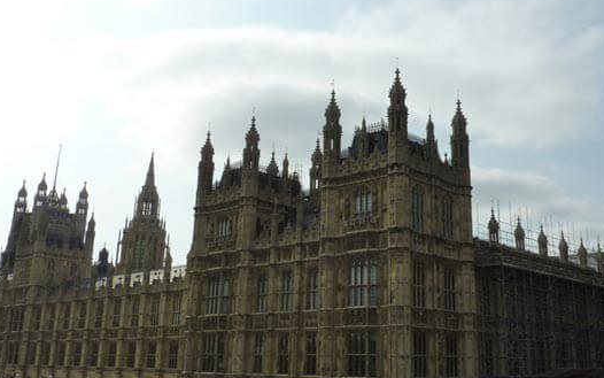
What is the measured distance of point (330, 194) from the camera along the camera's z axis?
1871 inches

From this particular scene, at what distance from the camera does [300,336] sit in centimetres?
4693

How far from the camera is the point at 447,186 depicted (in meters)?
47.5

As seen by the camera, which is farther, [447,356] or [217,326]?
[217,326]

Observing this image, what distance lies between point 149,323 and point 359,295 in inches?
1755

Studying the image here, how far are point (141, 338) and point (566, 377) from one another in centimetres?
5205

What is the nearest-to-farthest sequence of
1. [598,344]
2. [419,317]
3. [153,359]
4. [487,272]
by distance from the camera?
[419,317]
[487,272]
[598,344]
[153,359]

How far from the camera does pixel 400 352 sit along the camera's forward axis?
131 ft

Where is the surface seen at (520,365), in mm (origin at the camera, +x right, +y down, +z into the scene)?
(17911, 14489, 48158)

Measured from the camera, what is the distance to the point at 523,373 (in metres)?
49.1

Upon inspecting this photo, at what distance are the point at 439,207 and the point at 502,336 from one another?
38.8 feet

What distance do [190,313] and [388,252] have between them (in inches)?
891

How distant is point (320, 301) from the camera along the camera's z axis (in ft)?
148

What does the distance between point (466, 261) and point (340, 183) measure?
1160cm

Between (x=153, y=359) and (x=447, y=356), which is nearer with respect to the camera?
(x=447, y=356)

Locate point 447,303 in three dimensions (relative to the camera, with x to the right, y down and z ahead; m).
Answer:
(10.98, 8.69, 44.93)

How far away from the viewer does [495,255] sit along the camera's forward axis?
4850 centimetres

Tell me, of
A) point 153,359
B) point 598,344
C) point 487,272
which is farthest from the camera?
point 153,359

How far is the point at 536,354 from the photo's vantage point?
51.9 metres

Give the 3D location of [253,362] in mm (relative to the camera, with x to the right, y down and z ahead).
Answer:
(-4057, 14465, 50149)

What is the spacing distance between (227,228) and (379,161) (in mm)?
17297

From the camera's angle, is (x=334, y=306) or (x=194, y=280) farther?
(x=194, y=280)

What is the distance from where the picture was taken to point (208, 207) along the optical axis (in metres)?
58.0
